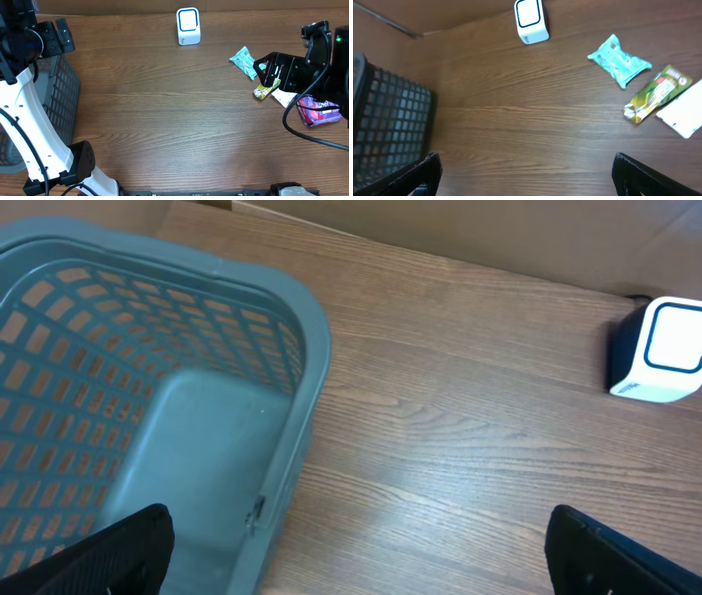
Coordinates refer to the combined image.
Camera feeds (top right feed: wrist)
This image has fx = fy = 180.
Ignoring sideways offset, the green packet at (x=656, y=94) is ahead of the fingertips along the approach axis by 262mm.
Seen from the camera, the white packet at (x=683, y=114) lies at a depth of 358mm.
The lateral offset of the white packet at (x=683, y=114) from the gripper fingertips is 319mm to the right.
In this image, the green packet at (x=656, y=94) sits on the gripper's right.
